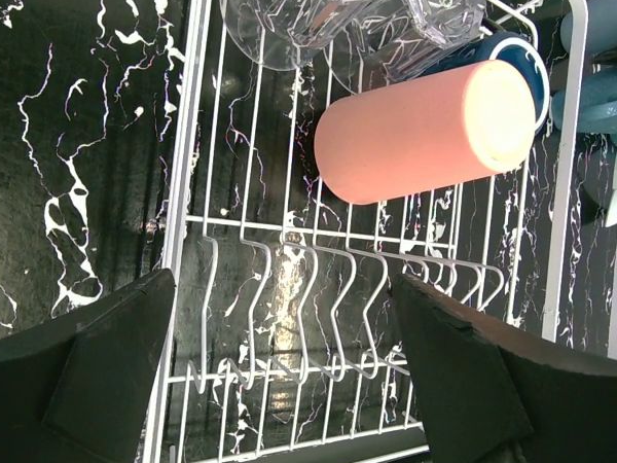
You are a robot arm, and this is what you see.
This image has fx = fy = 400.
Operator: Compared with the jaws, is the salmon-pink tumbler at x=458, y=126 on the left or the right?
Robot: right
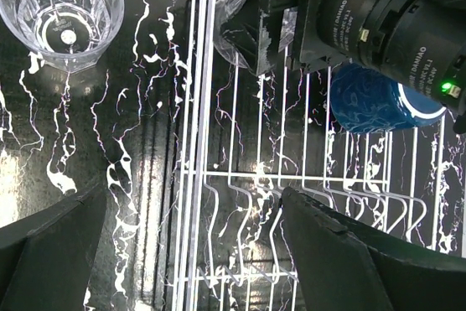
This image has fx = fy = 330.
Operator: Compared with the jaws, is the dark navy mug at x=370, y=102 on the left or the right?
Robot: right
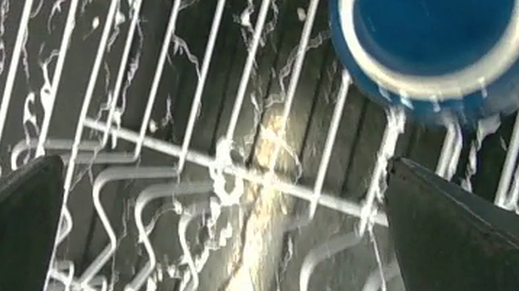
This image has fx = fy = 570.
Operator: Compared with the jaws, is the dark navy mug at x=444, y=9 on the left or the right?
Robot: right
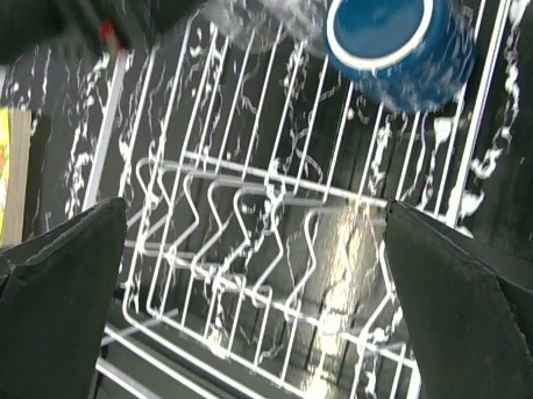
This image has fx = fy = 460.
Operator: Compared with the jaws, is the dark navy mug at x=398, y=36 on the left or the right?
Robot: right
